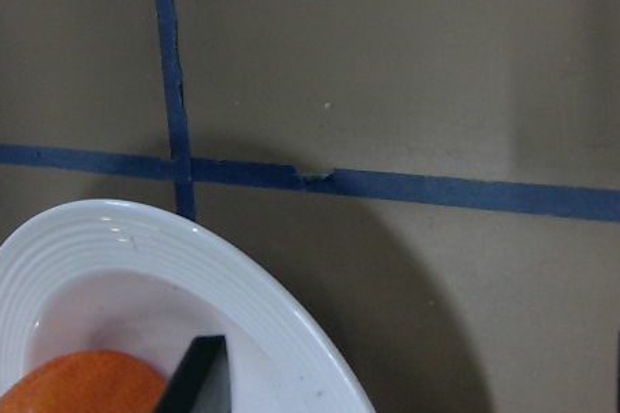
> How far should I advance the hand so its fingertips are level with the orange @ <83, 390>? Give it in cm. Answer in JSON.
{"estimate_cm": 8.5}
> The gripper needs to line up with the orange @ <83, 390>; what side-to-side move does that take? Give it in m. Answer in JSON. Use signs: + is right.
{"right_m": -0.126}
